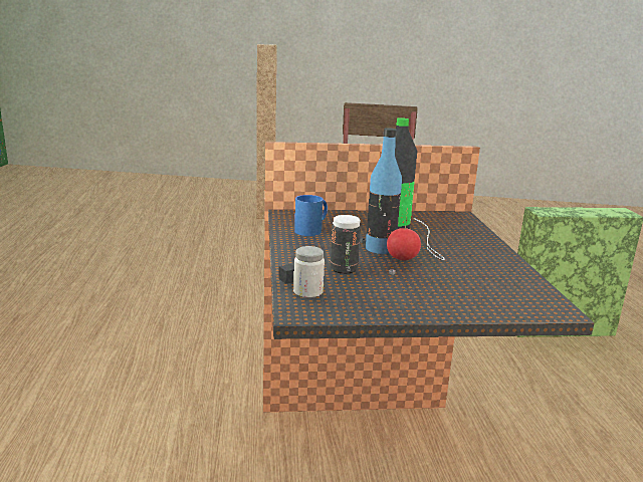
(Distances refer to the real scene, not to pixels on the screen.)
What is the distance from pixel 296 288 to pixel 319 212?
39.4 centimetres

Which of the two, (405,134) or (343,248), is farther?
(405,134)

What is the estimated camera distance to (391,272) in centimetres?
134.1

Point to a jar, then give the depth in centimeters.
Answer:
(345, 244), 130.4 centimeters

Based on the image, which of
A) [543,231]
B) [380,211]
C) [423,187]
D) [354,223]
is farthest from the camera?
[543,231]

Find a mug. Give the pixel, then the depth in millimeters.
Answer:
(309, 215), 1543 millimeters

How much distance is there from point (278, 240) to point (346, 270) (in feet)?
0.870

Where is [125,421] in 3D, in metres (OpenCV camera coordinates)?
(-0.654, 0.600, 1.970)

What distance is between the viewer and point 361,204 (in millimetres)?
1817

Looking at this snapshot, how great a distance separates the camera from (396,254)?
1399 mm

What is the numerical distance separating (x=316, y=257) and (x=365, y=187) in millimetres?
668

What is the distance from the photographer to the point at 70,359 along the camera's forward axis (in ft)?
7.562

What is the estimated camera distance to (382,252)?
4.794ft

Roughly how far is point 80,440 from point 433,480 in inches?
43.50

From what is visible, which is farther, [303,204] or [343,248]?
[303,204]

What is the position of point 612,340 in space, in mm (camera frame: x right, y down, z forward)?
(1292, 444, 2629)

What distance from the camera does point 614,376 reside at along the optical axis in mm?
2357

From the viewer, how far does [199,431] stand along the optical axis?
193.8 cm

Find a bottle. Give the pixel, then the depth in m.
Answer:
(384, 197), 1.413 m

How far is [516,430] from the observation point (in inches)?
79.15
